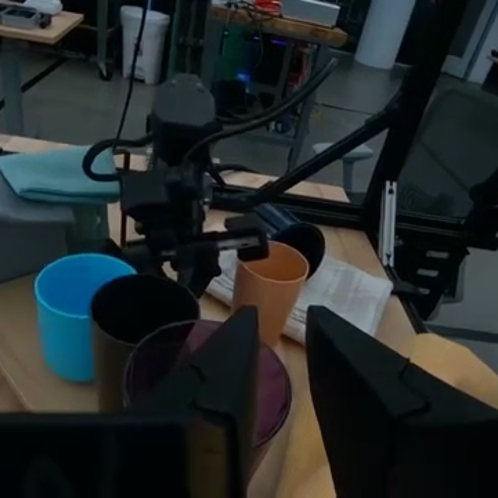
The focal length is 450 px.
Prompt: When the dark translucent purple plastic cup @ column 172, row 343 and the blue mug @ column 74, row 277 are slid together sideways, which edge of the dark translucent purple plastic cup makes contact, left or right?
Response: left

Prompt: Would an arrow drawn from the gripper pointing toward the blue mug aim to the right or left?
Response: left

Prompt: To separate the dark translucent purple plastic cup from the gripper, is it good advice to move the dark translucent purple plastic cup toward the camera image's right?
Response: no

